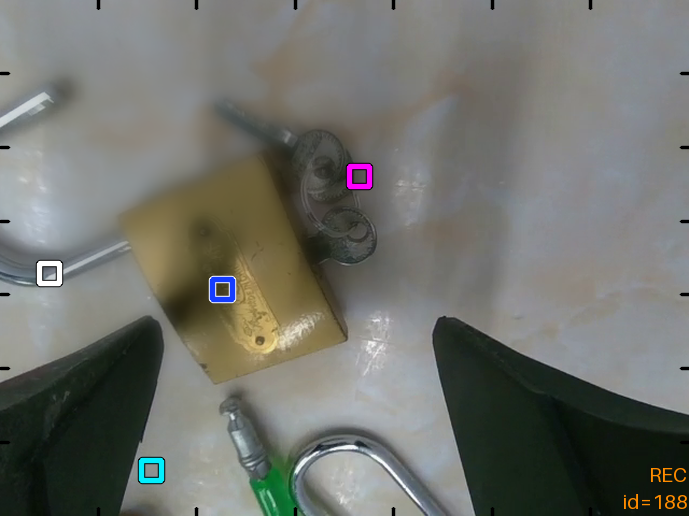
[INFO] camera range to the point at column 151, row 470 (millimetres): 193
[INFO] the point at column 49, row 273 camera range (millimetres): 162
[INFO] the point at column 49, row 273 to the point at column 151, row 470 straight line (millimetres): 95
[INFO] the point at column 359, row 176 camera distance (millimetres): 153
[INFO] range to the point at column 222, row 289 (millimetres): 145
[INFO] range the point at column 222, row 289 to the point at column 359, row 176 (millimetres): 57
